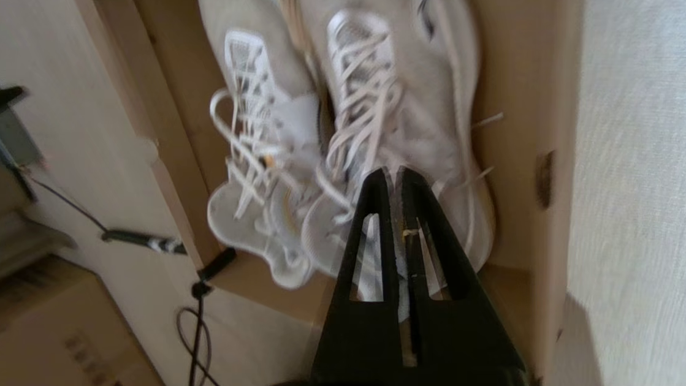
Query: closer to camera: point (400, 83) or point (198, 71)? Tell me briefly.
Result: Point (400, 83) is nearer.
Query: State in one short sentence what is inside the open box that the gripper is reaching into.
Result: A pair of light-colored lace-up shoes is in the open cardboard box.
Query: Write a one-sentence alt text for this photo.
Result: A black gripper reaches over pale sneakers with white laces in a brown cardboard box.
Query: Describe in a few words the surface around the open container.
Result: A pale, light-grey surface
